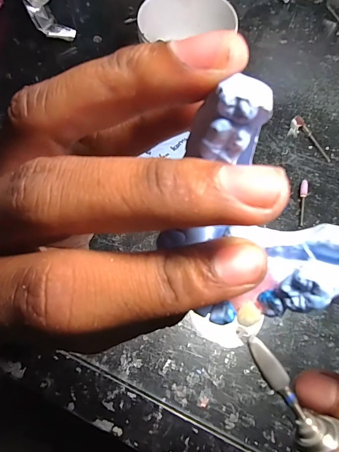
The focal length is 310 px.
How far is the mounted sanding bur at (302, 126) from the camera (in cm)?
30.8
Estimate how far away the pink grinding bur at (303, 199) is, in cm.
28.4
